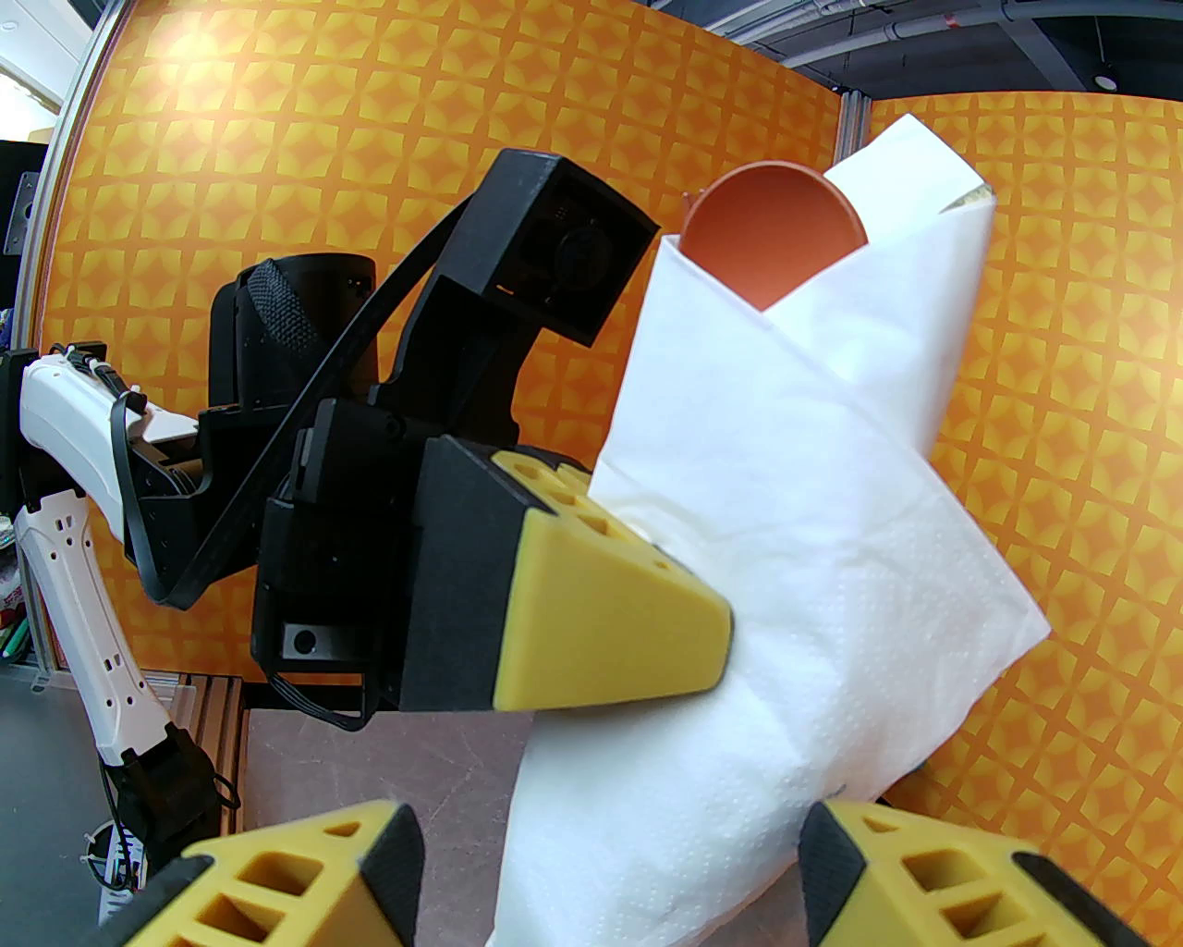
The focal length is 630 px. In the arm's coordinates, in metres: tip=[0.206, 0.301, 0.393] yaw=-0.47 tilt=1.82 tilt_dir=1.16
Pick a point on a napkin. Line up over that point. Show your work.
Napkin: at (795, 556)
Where the gripper would land: (594, 881)
Offset right in the picture ~ 0.018 m
Offset up in the picture ~ 0.010 m
Picture right, in the arm's axes = (cos(yaw), sin(yaw)) = (cos(-0.47), sin(-0.47)) = (0.892, -0.453)
Picture up, in the arm's axes = (-sin(yaw), cos(yaw)) = (0.453, 0.892)
Move = offset right * picture right + offset up * picture up = 0.018 * (0.892, -0.453) + 0.010 * (0.453, 0.892) = (0.021, 0.001) m
Target = tip + move = (0.206, 0.301) + (0.021, 0.001) = (0.227, 0.302) m
Length of the move = sqrt(0.021**2 + 0.001**2) = 0.021 m
Already lined up (within 0.02 m)? 0.021 >= 0.02, so no
